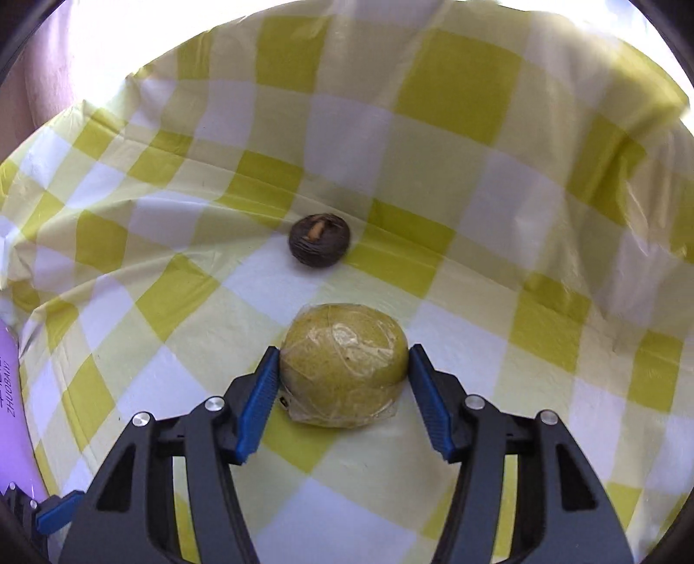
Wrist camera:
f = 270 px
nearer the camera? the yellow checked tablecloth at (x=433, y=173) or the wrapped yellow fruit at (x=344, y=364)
The wrapped yellow fruit.
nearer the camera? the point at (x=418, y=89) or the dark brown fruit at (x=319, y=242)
The point at (x=418, y=89).
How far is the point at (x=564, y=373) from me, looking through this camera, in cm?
11.5 centimeters.
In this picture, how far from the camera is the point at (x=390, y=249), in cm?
17.3 centimeters.
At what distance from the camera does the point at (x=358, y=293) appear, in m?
0.157 meters.
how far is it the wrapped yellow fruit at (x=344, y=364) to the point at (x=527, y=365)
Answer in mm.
108 millimeters.
